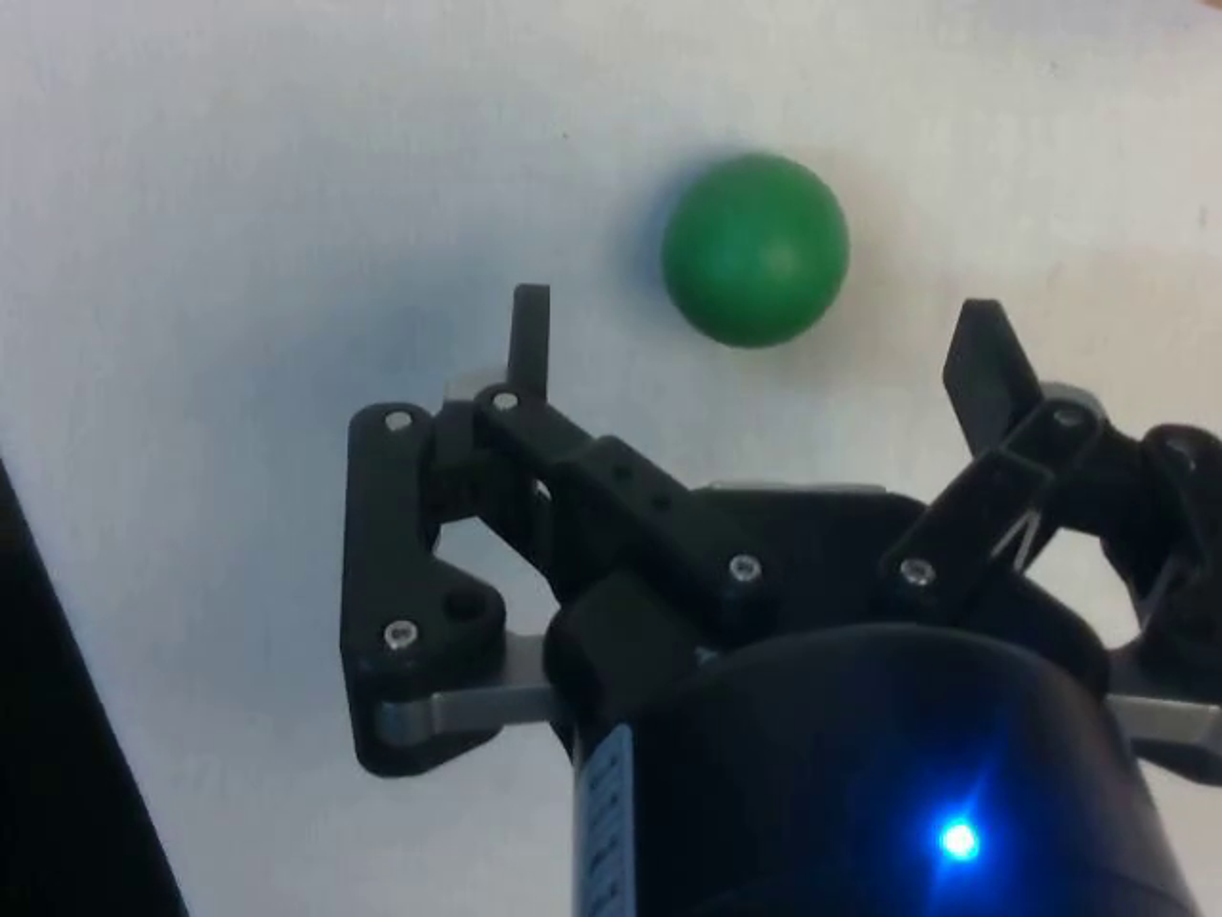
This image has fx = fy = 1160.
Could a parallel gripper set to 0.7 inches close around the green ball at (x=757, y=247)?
Nope.
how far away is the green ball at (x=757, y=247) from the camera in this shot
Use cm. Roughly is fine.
Depth: 25 centimetres.
